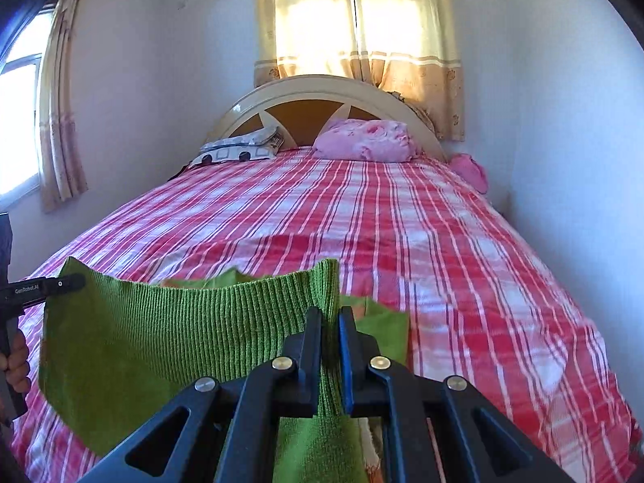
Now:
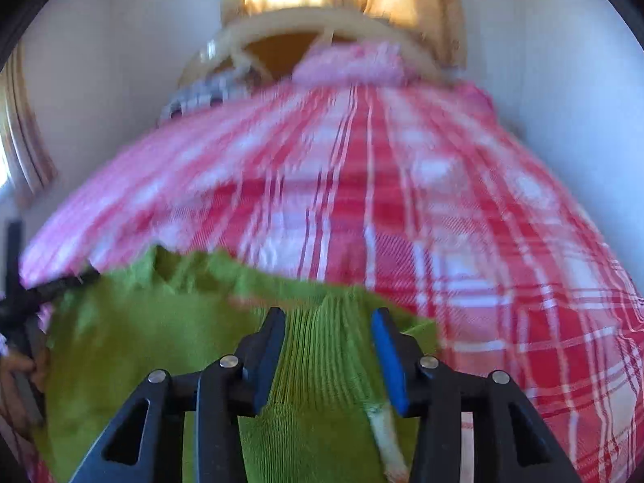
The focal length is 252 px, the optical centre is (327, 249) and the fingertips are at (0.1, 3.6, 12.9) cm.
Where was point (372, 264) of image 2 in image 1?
[376, 288]
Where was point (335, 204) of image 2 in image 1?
[355, 255]
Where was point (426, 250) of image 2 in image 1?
[407, 282]
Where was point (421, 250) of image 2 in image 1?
[404, 282]
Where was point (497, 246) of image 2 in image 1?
[452, 282]
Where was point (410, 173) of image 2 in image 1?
[403, 238]
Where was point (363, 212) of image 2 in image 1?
[372, 261]
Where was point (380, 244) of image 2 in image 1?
[381, 279]
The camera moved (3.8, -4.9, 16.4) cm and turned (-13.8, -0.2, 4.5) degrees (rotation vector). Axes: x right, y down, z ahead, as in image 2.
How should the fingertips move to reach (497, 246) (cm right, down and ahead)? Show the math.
Same point in image 1: (452, 282)
Lens distortion: too large to triangulate
Depth ≈ 20.5 cm
Right of the camera ≈ 16.6 cm
Down from the camera ≈ -0.3 cm
Offset = (right, down, depth) − fingertips = (16.6, -0.3, 20.5) − (0.1, 3.6, 12.9) = (16.5, -3.9, 7.6) cm
Between the fingers? no
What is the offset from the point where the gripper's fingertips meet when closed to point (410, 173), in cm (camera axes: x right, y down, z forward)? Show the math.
Same point in image 1: (403, 238)
Lens distortion: small
Corrected for the turn = (403, 238) rotated by (13.8, 0.2, -4.5) degrees = (404, 169)
Parallax in x = 404 − 410 = -6 px, too small to triangulate
Depth ≈ 30.3 cm
Right of the camera ≈ 10.8 cm
Down from the camera ≈ -9.9 cm
Offset = (right, down, depth) − fingertips = (10.8, -9.9, 30.3) − (0.1, 3.6, 12.9) = (10.7, -13.5, 17.4) cm
Between the fingers? no
